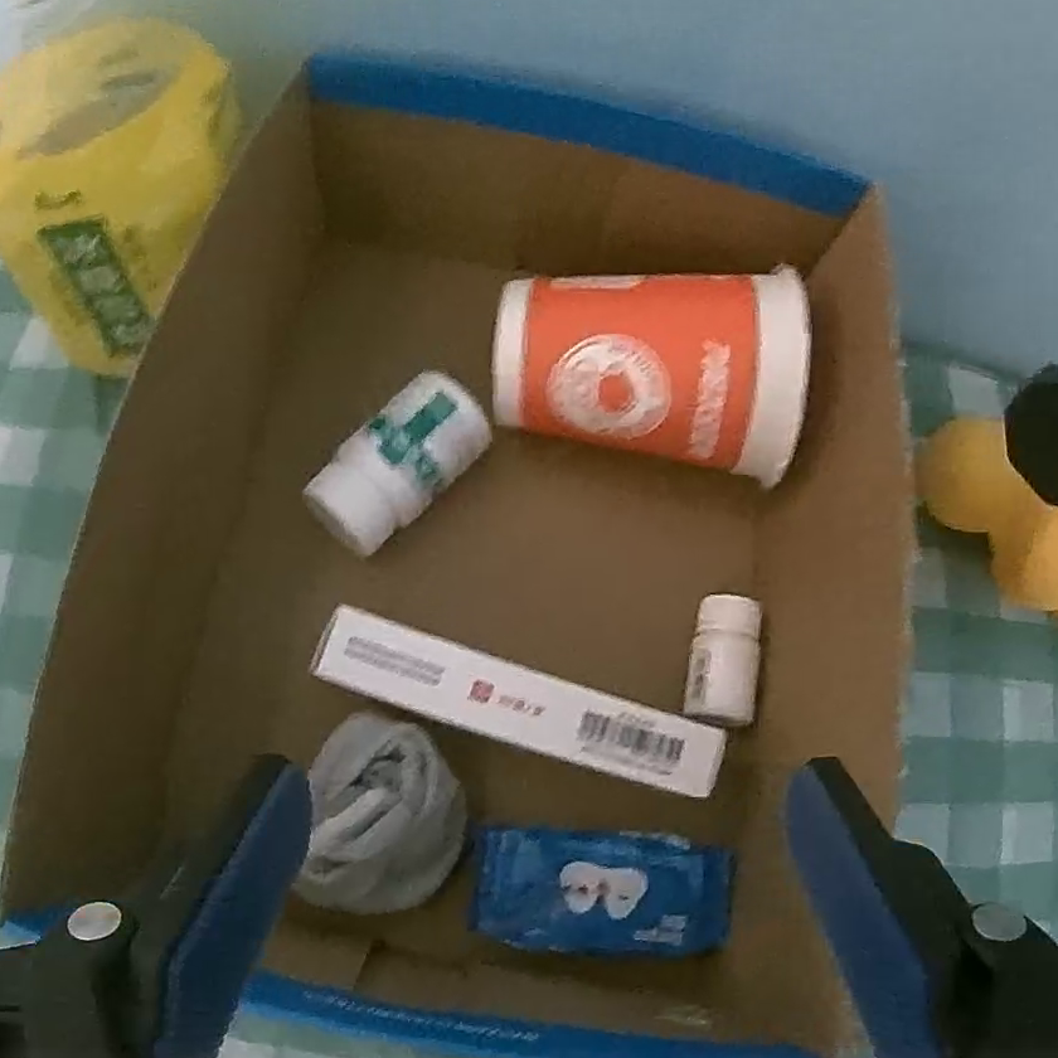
Operator: If the orange paper cup and the small white bottle @ column 412, row 451 are sorted by x with reverse=True, which ends up last, the orange paper cup or the small white bottle @ column 412, row 451? Answer in JSON.
Robot: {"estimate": "the small white bottle"}
Operator: If the image centre were the origin and the x-axis pointed left, would the orange paper cup's x value be negative or positive? Answer in JSON.
Robot: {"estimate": "negative"}
